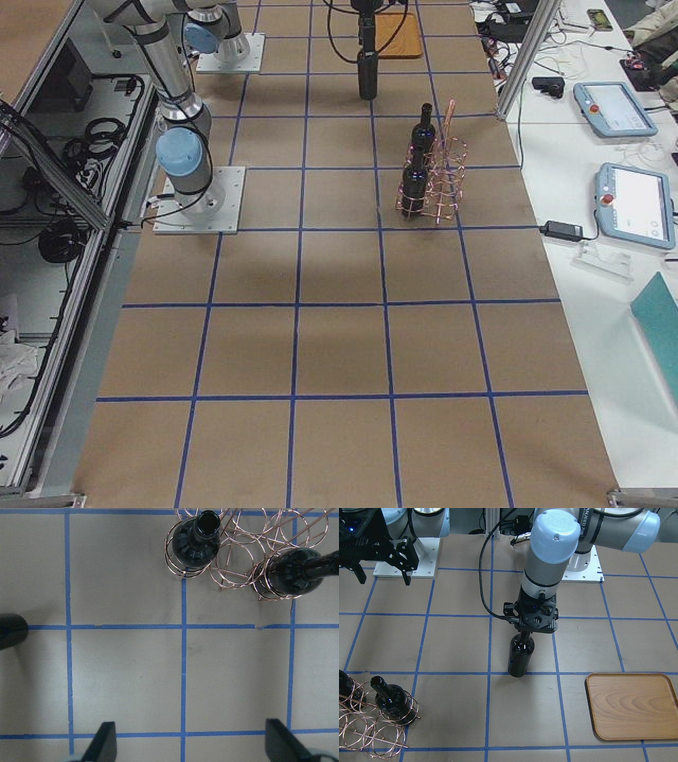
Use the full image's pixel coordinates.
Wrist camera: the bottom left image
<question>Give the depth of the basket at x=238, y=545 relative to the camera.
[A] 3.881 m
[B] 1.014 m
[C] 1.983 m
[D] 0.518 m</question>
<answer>D</answer>
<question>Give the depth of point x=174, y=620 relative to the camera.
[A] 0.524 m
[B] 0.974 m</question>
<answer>A</answer>
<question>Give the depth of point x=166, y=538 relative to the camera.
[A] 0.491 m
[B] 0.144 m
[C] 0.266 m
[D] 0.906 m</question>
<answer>A</answer>
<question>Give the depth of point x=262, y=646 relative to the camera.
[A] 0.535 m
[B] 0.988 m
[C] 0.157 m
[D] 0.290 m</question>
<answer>A</answer>
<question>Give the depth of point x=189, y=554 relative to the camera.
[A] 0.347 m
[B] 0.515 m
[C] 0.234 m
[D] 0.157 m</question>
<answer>A</answer>
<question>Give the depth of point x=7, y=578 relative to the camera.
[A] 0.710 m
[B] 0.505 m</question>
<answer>B</answer>
